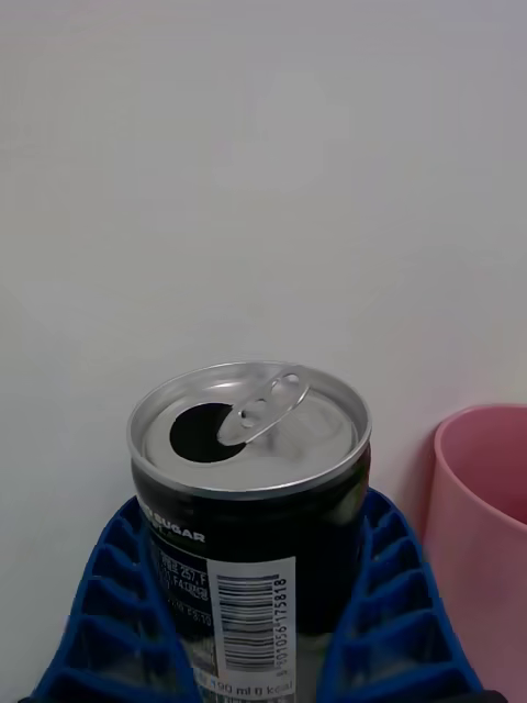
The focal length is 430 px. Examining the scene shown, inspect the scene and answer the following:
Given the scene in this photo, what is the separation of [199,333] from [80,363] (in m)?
0.066

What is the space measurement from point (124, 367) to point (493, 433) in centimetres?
32.9

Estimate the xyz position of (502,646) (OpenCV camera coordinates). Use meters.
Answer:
(0.175, 0.212, 0.311)

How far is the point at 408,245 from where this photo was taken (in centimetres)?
27.5

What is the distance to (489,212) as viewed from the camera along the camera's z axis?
304 mm

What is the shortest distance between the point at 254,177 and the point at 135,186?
0.204 ft

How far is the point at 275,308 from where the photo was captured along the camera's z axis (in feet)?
0.843

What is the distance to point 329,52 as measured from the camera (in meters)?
0.224

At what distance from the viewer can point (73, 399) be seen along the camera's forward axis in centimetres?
23.8

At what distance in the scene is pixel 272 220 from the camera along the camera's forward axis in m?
0.241

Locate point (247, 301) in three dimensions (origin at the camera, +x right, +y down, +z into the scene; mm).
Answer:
(-8, -30, 250)

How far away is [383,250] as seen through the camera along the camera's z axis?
0.270m

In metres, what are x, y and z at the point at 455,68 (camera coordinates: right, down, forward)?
(0.112, -0.165, 0.248)

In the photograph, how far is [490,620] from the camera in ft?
1.014

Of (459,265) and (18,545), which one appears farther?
(459,265)

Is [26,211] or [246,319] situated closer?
[26,211]

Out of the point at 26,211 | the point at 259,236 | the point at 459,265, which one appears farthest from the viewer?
the point at 459,265

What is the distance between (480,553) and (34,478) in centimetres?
29.3

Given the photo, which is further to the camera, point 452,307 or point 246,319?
point 452,307

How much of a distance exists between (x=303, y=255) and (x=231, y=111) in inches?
3.32

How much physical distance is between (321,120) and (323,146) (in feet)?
0.043

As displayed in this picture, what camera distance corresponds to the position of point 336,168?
244 mm

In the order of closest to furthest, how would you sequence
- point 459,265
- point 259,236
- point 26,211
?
point 26,211
point 259,236
point 459,265
